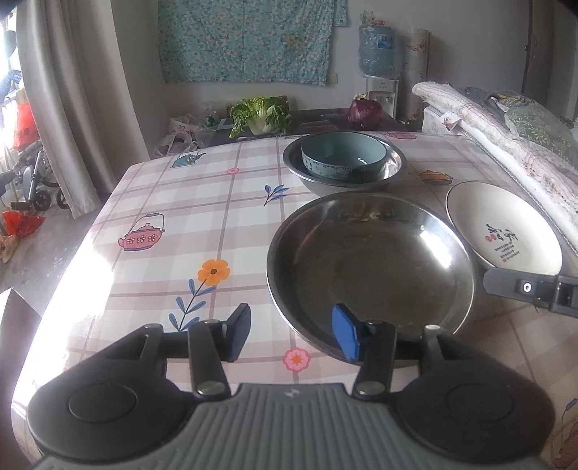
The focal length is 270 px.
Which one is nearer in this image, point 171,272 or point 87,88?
point 171,272

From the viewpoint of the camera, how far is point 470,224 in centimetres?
29.5

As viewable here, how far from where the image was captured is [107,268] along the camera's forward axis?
28.8cm

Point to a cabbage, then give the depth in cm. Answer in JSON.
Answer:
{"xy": [262, 116], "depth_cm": 60.4}

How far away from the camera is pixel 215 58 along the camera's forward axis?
1545 millimetres

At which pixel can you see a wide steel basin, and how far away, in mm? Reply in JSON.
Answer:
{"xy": [372, 268], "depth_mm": 261}

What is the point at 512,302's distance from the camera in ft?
0.693

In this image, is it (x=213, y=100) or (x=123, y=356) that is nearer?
(x=123, y=356)

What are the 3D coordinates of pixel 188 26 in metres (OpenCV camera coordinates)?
(-0.730, -1.558, 1.322)

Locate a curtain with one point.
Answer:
[76, 109]

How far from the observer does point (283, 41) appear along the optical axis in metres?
1.519

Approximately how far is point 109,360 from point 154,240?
0.286 meters

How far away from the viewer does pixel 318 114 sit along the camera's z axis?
75.4 centimetres

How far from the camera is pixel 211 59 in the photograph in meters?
1.544

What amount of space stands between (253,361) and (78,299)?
0.242 meters

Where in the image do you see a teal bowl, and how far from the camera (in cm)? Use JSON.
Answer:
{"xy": [341, 154], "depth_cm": 37.5}

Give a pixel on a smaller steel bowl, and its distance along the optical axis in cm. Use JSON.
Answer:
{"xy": [396, 165], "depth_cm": 33.4}

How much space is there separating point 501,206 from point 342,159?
250 mm

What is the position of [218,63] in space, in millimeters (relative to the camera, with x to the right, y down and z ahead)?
(-529, -1325, 1570)

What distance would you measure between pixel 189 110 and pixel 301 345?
2134 millimetres

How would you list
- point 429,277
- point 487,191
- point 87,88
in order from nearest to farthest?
1. point 429,277
2. point 487,191
3. point 87,88

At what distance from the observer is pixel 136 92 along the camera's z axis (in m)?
1.250

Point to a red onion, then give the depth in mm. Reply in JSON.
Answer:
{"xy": [365, 112], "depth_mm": 597}
